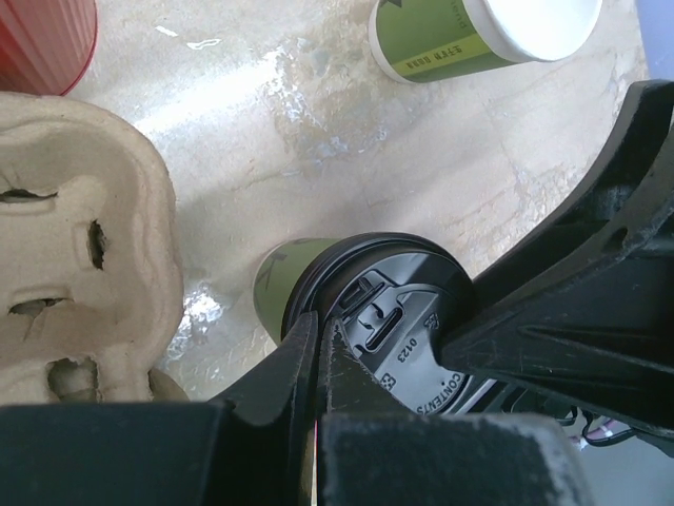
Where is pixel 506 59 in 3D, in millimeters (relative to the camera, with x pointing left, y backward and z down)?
(-81, -203, -98)

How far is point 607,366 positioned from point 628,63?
405mm

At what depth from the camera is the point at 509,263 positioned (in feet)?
0.59

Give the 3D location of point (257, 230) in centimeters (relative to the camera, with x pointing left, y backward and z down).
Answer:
(5.3, -25.2, -1.6)

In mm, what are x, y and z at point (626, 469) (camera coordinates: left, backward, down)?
(-345, -497, 261)

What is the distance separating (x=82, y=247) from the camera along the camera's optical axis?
0.566 ft

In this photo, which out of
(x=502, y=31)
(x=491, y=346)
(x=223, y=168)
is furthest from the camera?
(x=223, y=168)

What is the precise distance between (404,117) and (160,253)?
0.671 ft

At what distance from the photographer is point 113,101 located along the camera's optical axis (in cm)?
20.8

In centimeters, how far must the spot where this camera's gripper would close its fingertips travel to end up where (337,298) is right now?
1.1

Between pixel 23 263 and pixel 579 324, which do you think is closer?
pixel 579 324

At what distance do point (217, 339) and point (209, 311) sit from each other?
1.9 centimetres

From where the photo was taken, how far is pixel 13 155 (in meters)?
0.14

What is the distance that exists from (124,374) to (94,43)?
0.526 feet

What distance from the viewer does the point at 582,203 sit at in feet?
0.53

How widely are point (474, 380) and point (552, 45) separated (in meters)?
0.16

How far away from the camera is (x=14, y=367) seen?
0.444 ft

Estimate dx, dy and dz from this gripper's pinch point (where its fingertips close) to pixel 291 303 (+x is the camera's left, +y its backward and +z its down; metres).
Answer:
(0.012, -0.007, -0.007)

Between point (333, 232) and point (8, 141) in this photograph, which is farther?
point (333, 232)

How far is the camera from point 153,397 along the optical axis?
0.522 ft

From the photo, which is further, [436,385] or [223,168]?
[223,168]

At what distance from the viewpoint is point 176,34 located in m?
0.22

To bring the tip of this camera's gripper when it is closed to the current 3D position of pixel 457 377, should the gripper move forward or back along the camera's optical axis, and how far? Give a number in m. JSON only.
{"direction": "forward", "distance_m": 0.027}

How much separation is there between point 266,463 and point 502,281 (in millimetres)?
156

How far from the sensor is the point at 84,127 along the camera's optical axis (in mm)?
139

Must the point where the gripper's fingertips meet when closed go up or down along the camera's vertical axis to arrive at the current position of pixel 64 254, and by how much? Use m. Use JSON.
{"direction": "up", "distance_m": 0.025}

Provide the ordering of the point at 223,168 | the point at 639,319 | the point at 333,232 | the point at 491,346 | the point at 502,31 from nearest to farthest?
the point at 639,319 → the point at 491,346 → the point at 502,31 → the point at 223,168 → the point at 333,232
